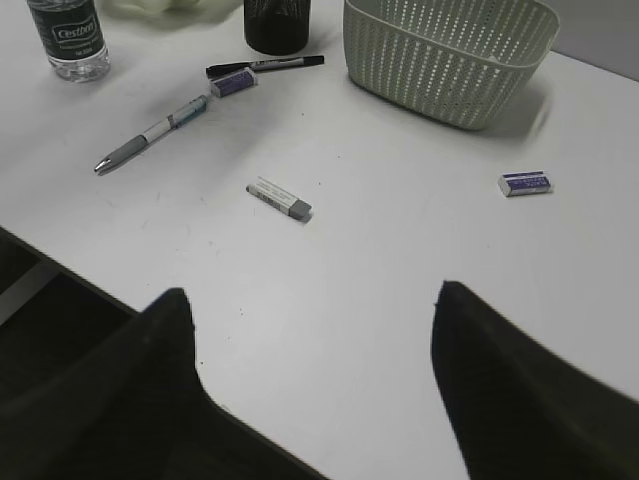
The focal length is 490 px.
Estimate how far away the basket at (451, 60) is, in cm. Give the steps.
Physical size: about 18.8 cm
Edge pixels: (347, 65), (539, 65)
Apparent size = 539 - 347 = 192 px
Depth = focal length * physical size / apparent size = 490 * 18.8 / 192 = 48.0 cm
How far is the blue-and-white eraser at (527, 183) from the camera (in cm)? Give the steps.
Physical size: about 4.6 cm
Edge pixels: (500, 186), (549, 181)
Apparent size = sqrt((549 - 500)^2 + (186 - 181)^2) = 49 px
Depth = focal length * physical size / apparent size = 490 * 4.6 / 49 = 46.0 cm
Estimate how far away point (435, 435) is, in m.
0.320
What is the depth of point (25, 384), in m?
1.024
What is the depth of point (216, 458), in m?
1.007
